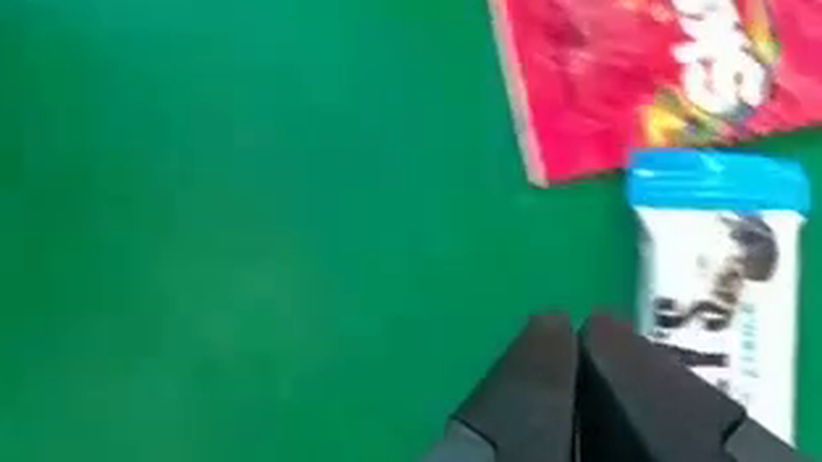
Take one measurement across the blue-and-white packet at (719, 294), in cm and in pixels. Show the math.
Real size: about 3.0 cm
Opposite edges: (639, 289), (796, 300)
Size in the image = sqrt((796 - 639)^2 + (300 - 289)^2) = 157 px
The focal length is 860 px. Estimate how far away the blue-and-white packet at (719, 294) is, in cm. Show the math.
Depth = focal length * real size / size in the image = 860 * 3.0 / 157 = 16.4 cm
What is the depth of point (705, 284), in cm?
16.0
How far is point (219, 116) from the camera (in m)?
0.17
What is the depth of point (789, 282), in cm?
16.1
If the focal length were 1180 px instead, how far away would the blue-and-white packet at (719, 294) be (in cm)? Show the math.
Depth = focal length * real size / size in the image = 1180 * 3.0 / 157 = 22.5 cm
